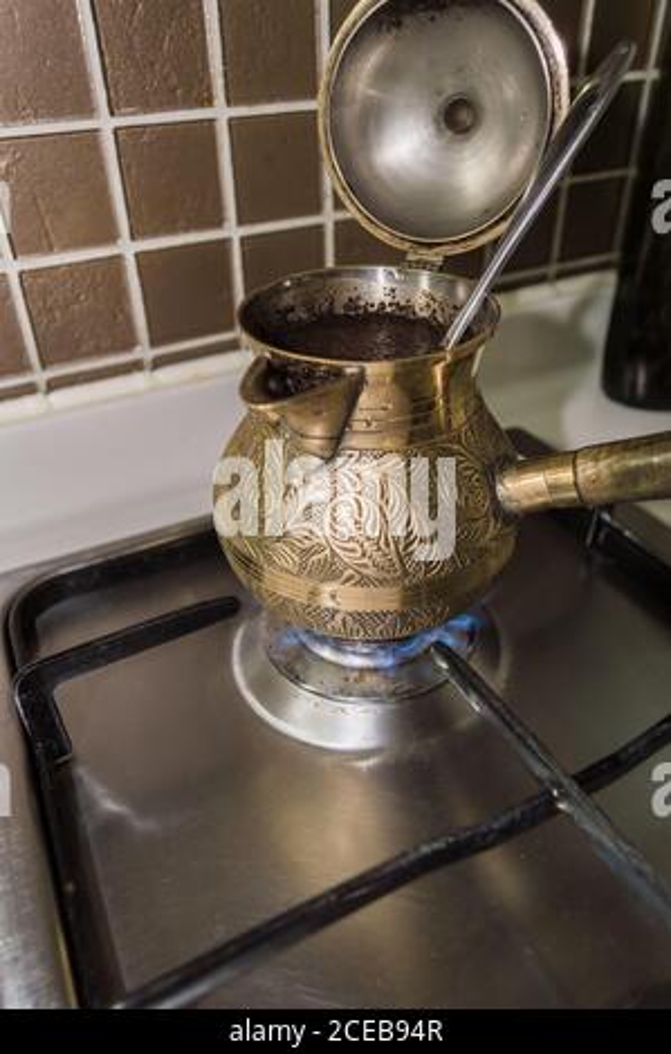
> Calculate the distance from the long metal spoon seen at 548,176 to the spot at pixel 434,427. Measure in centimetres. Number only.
9.0
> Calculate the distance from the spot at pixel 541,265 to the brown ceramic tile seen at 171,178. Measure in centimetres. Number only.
20.7
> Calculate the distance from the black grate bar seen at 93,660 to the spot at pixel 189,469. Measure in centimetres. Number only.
12.1
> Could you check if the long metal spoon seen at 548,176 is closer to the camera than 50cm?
yes
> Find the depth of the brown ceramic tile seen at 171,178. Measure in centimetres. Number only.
42.3
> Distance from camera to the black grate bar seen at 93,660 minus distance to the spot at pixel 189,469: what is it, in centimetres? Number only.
-9.1
